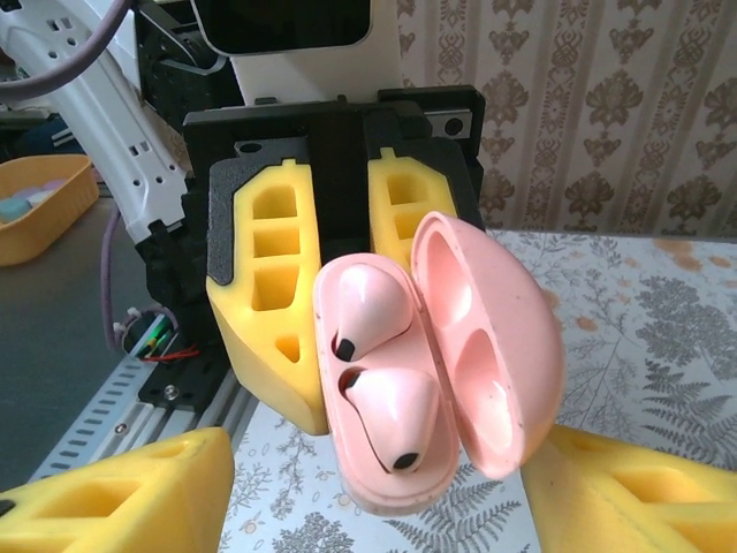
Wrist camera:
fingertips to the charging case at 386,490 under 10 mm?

No

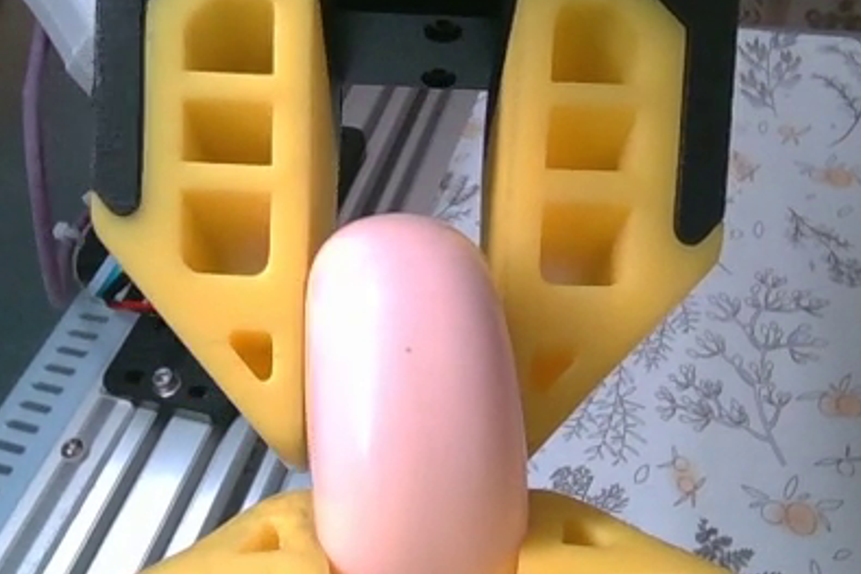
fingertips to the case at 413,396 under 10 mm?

No

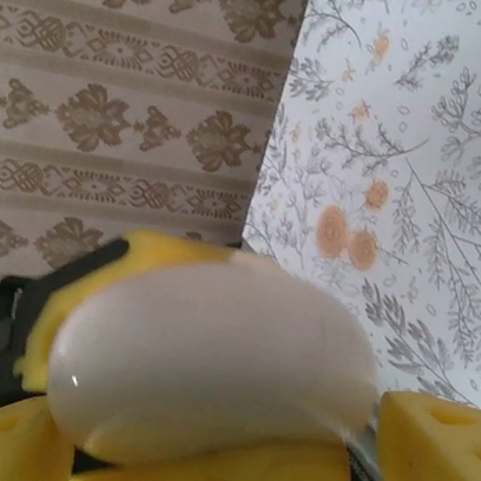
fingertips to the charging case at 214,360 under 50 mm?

Yes

